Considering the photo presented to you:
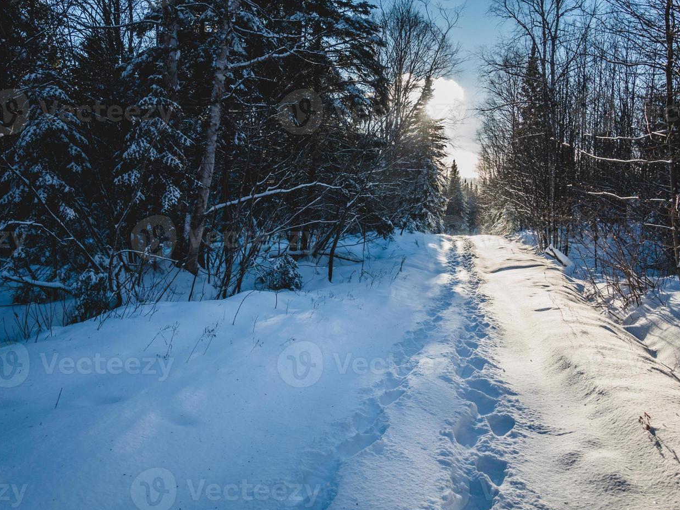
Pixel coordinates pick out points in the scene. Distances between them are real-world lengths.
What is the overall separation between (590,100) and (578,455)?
15.8m

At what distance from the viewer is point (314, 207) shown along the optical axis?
816cm

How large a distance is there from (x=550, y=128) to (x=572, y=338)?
33.1 feet

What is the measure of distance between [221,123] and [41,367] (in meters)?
7.54

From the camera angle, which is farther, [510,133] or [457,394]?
[510,133]

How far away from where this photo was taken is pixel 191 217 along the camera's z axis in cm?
749

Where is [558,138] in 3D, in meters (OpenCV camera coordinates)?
(7.80, -4.18, 11.41)

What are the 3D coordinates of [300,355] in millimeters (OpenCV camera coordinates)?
(-479, 1214, 3853)

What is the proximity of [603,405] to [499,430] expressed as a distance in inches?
37.4

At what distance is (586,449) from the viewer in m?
2.33

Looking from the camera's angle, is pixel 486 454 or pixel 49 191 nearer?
pixel 486 454

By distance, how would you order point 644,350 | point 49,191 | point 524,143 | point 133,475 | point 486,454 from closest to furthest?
1. point 133,475
2. point 486,454
3. point 644,350
4. point 49,191
5. point 524,143

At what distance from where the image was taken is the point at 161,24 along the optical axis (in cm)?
720

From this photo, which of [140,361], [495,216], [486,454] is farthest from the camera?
[495,216]

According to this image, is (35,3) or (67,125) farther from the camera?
(67,125)

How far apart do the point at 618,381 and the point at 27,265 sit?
980 centimetres

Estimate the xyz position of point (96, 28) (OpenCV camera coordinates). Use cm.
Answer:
(-397, -369, 516)

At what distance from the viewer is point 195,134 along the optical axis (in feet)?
28.6

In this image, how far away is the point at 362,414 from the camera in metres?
2.96

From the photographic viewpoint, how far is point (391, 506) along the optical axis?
6.45 ft

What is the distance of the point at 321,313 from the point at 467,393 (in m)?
2.59

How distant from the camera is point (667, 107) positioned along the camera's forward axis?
20.5ft

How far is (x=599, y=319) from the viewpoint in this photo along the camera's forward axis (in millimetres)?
5016
